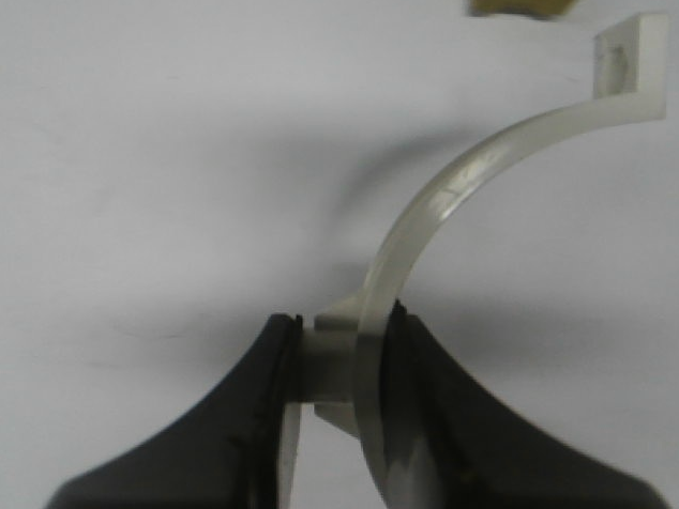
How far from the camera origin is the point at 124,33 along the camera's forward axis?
191mm

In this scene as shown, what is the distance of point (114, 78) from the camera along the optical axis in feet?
0.63

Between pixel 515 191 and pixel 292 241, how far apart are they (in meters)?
0.09

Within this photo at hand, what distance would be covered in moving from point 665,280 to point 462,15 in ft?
0.43

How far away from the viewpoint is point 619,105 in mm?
111

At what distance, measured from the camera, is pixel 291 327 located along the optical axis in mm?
115

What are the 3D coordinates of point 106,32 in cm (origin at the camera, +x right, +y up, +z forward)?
(-8.5, 8.1, 19.1)

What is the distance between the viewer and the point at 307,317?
0.21 m

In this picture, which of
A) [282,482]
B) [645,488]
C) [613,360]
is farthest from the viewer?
[613,360]

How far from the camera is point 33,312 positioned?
0.661 ft

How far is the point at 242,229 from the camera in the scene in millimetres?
201

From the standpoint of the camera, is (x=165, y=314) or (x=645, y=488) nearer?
(x=645, y=488)

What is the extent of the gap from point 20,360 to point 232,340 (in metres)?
0.08

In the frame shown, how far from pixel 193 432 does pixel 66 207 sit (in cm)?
15.3

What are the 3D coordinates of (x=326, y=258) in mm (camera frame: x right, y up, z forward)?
(-5, -1, 203)

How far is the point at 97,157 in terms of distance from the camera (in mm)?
196

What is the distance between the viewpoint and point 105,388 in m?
0.21

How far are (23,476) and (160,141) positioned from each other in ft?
0.46

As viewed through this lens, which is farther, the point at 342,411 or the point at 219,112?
the point at 219,112

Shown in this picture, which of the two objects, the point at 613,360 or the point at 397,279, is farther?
the point at 613,360

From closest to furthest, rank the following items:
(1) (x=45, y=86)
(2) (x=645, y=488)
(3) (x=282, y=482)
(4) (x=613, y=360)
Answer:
(2) (x=645, y=488) → (3) (x=282, y=482) → (1) (x=45, y=86) → (4) (x=613, y=360)

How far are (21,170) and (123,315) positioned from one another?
65 mm

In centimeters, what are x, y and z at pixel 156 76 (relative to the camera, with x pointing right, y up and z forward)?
(-6.8, 6.6, 19.3)
